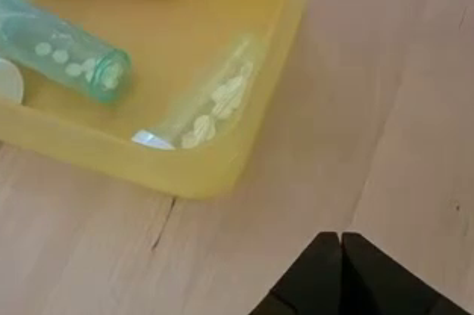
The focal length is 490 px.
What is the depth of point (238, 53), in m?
0.22
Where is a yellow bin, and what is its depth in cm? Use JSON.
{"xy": [230, 0], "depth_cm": 22.9}
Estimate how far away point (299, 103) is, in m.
0.21
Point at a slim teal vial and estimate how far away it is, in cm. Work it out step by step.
Pixel: (41, 41)
Opposite edges: (29, 66), (55, 17)
Span in pixels = sqrt((55 - 29)^2 + (66 - 17)^2) = 55 px
Real span: about 2.2 cm
Depth = focal length * real span / span in pixels = 490 * 2.2 / 55 = 19.6 cm
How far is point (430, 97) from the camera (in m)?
0.21
